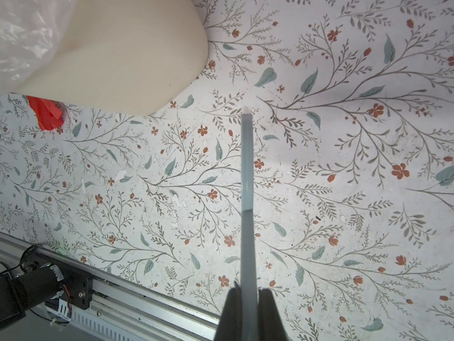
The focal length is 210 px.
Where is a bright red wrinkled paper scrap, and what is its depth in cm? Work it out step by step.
Position in the image: (46, 115)
Edge pixels: (36, 115), (58, 105)
Apparent size = √((58 - 36)² + (115 - 105)²) = 24 px
Real size ≈ 4.9 cm
Depth = focal length × real size / apparent size = 210 × 4.9 / 24 = 42.9 cm
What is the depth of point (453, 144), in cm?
24.4
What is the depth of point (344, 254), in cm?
28.7
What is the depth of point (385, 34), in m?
0.257
